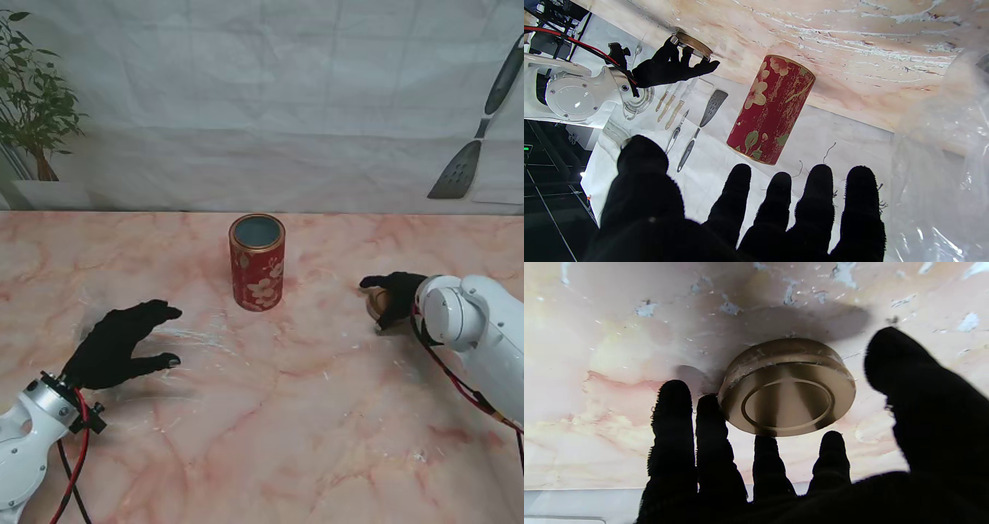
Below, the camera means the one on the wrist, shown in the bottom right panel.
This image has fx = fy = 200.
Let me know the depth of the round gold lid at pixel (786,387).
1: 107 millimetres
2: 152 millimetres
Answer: 1
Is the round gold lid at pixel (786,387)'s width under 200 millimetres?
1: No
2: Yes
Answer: 2
